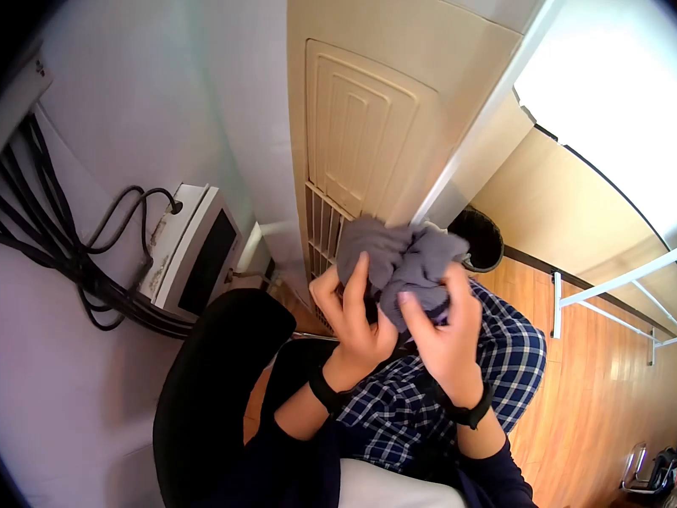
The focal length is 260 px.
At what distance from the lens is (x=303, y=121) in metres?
0.172

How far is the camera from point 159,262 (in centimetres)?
31.7

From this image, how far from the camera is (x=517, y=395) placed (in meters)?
0.278

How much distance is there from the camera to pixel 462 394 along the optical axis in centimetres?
20.6

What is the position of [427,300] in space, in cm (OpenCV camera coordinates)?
(6.6, 3.4, 18.4)

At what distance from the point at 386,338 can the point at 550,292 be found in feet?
5.174

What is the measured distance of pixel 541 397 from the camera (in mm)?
904

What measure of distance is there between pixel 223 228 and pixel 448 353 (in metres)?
0.401

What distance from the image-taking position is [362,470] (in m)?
0.214

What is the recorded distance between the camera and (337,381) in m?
0.276

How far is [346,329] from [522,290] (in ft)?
4.496

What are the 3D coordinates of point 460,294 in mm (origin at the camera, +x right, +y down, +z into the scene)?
(92, 30, 181)

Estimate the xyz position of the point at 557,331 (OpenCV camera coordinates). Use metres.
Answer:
(1.225, 0.412, 1.034)

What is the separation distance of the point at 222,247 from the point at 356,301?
344 mm

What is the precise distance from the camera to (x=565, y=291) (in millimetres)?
1227

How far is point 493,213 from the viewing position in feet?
3.089

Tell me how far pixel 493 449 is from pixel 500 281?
117.1 cm
